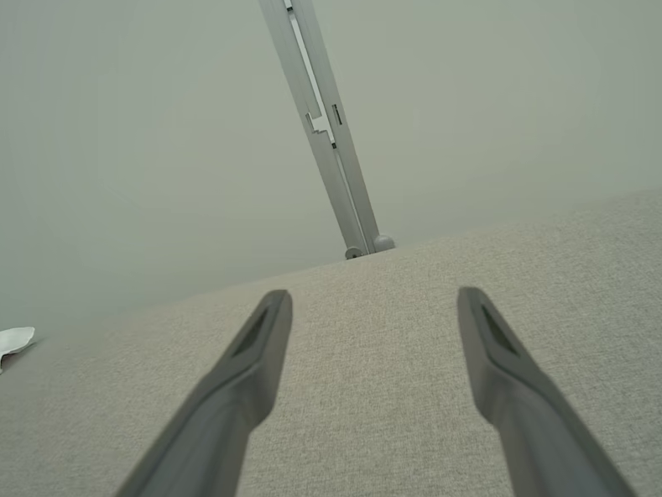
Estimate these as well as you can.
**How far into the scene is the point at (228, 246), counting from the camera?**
I'd say 79.0 centimeters.

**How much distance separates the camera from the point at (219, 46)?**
66.7 centimeters.

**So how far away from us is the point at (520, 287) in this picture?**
Its depth is about 31.9 centimeters.

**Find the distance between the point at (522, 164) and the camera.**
67.2 centimeters.

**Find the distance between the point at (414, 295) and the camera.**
35.4 centimeters from the camera.

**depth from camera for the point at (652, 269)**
Somewhere near 29.4 centimeters.

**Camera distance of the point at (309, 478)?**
Roughly 22.9 centimeters from the viewpoint.

